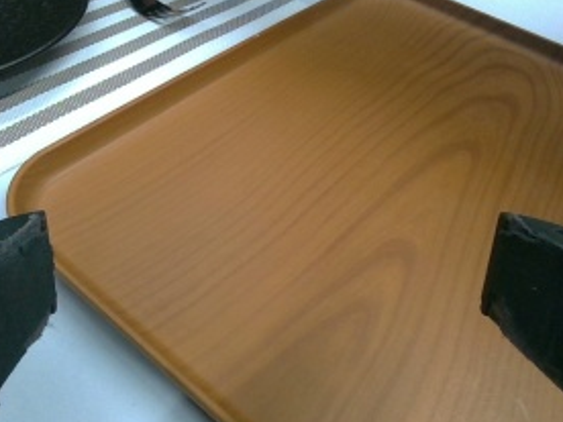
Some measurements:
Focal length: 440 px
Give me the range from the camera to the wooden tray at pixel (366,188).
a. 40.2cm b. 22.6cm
b.

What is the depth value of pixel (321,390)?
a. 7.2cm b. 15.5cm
b.

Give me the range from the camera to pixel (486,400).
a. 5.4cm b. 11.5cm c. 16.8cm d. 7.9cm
c.

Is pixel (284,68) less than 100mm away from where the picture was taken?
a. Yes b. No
b.

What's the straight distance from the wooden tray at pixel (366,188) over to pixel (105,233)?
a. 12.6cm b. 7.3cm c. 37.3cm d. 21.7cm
a.

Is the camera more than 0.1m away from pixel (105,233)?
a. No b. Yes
b.

